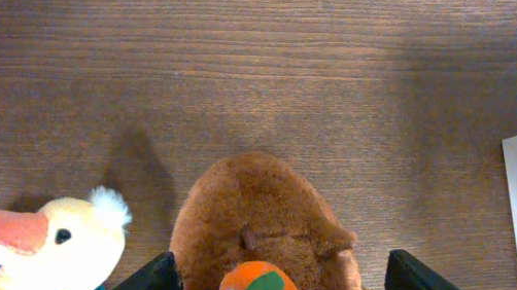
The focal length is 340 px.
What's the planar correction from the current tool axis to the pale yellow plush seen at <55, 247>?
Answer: left 10.9 cm, down 3.8 cm
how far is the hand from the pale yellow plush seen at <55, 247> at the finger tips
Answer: approx. 12.6 cm
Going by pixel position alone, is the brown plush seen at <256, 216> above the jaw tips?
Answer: yep
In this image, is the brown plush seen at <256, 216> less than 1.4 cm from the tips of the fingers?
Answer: nope
